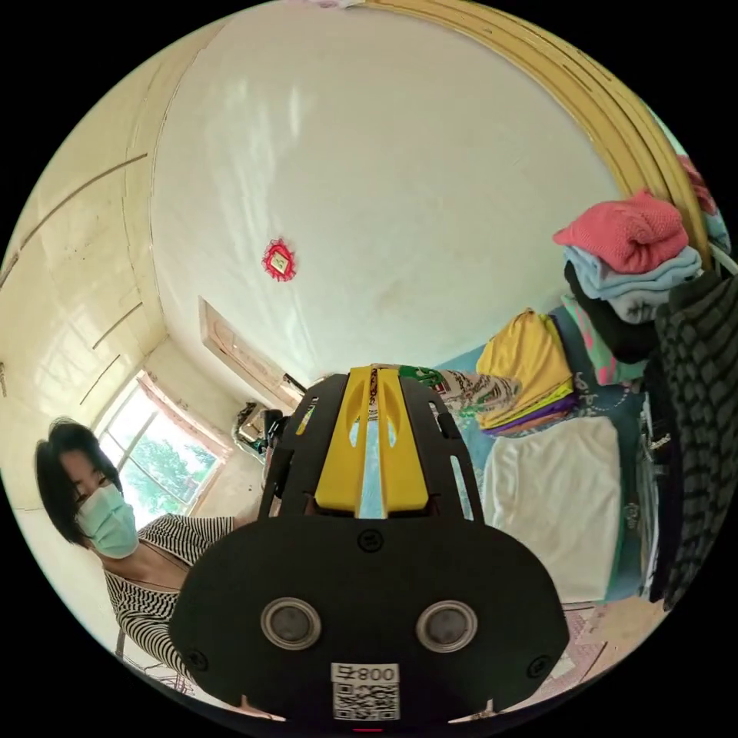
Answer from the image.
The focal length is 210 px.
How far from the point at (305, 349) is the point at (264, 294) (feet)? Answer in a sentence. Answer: The distance separating the point at (264, 294) and the point at (305, 349) is roughly 2.0 ft.
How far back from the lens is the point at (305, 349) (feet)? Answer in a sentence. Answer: The scene depth at the point at (305, 349) is 6.2 ft.
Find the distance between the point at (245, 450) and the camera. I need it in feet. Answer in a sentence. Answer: Along the camera's viewing axis, the point at (245, 450) is 10.7 ft out.
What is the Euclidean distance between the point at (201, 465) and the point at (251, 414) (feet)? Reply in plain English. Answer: Straight-line distance, the point at (201, 465) to the point at (251, 414): 5.5 ft.
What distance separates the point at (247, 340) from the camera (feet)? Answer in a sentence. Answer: As far as I can tell, the point at (247, 340) is 7.6 ft from the camera.
